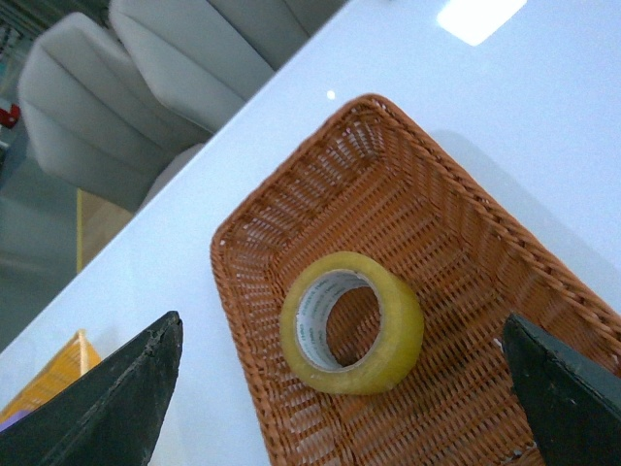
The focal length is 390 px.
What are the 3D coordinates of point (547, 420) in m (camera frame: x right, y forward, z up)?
(0.051, 0.083, -0.040)

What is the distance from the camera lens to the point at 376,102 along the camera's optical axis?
0.37m

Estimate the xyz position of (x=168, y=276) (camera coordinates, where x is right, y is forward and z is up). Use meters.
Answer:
(-0.211, 0.573, -0.058)

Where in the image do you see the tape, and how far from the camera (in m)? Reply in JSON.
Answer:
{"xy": [351, 323], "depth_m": 0.359}

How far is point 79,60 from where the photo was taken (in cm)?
100.7

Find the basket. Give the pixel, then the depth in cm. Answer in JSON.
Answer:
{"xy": [292, 208], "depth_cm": 42.2}

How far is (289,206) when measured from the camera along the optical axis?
42.0cm

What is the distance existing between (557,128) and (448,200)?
12.2 cm

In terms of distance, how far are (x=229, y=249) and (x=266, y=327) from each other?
99 millimetres

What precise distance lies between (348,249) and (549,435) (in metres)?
0.31

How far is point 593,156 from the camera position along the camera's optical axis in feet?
1.00

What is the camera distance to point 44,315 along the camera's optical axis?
0.76m

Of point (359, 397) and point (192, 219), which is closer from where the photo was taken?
point (359, 397)

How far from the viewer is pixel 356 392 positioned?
0.929 feet

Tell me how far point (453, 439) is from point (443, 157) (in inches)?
8.25

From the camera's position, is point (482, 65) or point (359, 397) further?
point (482, 65)

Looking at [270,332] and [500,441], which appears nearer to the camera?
[500,441]

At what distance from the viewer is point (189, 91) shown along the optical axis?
2.726ft

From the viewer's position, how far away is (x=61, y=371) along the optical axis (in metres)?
0.56
